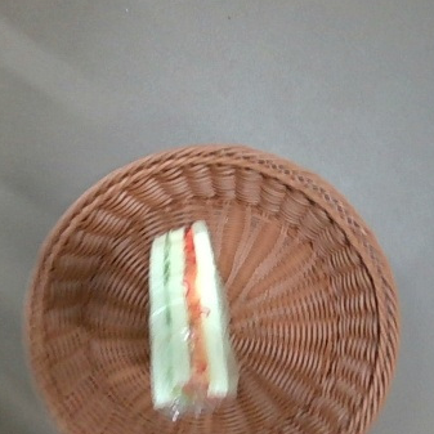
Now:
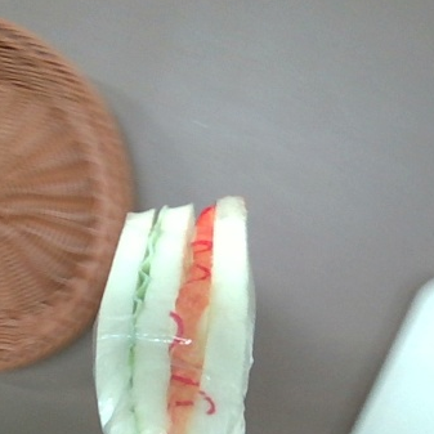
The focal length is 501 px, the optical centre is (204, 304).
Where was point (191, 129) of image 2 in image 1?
out of view
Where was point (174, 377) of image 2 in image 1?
out of view
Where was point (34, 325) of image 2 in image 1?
out of view
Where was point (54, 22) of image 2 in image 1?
[337, 168]
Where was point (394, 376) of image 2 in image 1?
out of view
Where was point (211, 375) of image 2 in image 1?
out of view
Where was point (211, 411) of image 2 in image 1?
out of view
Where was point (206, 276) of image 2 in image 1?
out of view
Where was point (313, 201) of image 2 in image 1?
out of view
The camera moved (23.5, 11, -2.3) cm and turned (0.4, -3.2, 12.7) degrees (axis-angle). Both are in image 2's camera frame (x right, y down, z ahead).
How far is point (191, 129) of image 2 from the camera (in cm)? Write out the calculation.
Same point in image 1: out of view, so can't triangulate
Estimated depth ≈ 44.1 cm
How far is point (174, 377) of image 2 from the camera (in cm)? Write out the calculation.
Same point in image 1: out of view, so can't triangulate
Estimated depth ≈ 13.8 cm
